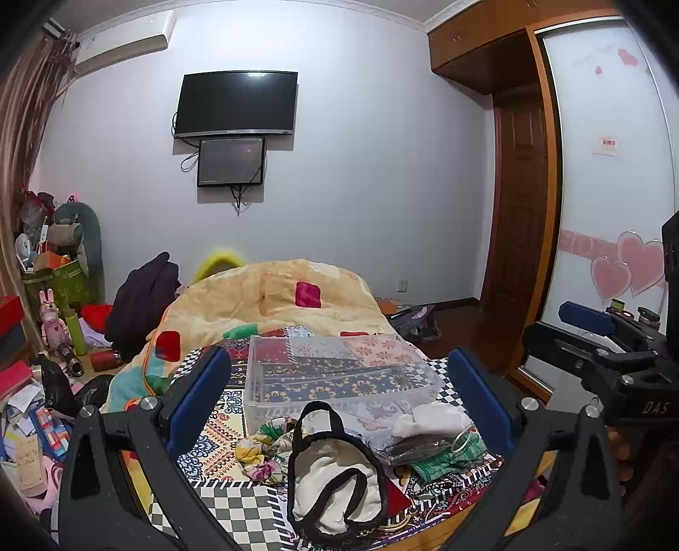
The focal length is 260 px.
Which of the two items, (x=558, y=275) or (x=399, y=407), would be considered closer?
(x=399, y=407)

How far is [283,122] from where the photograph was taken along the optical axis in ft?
4.337

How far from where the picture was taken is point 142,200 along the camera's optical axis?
122.9 centimetres

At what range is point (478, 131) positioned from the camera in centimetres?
183.7

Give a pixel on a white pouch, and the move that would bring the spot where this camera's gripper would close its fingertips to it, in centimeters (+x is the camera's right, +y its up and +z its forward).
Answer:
(432, 419), offset (9.8, -11.9, 10.1)

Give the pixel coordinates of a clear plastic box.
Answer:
(339, 377)

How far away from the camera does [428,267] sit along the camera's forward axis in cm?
202.9

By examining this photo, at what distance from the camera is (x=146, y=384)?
17.72 inches

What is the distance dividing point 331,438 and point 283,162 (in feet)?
5.084

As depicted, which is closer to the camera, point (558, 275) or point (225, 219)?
point (558, 275)

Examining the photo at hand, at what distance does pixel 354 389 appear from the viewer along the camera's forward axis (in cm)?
40.0

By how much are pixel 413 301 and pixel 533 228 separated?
117.0 cm

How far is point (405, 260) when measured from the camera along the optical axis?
1935 millimetres

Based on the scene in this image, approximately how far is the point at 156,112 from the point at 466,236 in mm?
2544

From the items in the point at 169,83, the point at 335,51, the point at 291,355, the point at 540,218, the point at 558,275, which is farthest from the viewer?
the point at 540,218

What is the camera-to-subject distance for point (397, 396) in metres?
0.291

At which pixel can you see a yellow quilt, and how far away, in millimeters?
(276, 296), 797 millimeters

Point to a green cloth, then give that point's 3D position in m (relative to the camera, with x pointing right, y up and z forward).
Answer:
(449, 459), at (0.125, -0.213, 0.223)

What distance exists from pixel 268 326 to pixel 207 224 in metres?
1.098

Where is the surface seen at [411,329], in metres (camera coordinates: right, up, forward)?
(0.442, -0.344, 1.548)

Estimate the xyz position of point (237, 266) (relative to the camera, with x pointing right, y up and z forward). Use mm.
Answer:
(-632, 46, 1526)

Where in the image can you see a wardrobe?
(611, 169)
